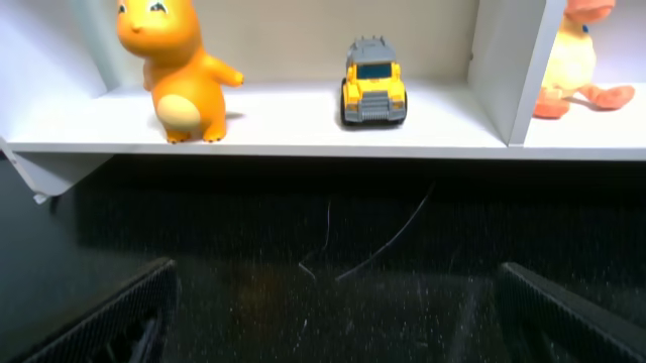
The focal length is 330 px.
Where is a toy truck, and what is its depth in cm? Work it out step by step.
Location: (373, 97)
Opposite edges: (342, 81), (400, 80)
Size in the image = √((400 - 342)² + (81 - 80)²) = 58 px
True size ≈ 5.5 cm
Distance from the camera = focal length × true size / size in the image = 330 × 5.5 / 58 = 31.3 cm
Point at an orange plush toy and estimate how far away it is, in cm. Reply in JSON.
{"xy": [157, 24], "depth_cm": 25.4}
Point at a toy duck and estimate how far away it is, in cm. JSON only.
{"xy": [572, 56], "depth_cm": 30.0}
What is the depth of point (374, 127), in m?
0.326
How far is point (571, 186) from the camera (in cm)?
37.7
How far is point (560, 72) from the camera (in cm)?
30.2
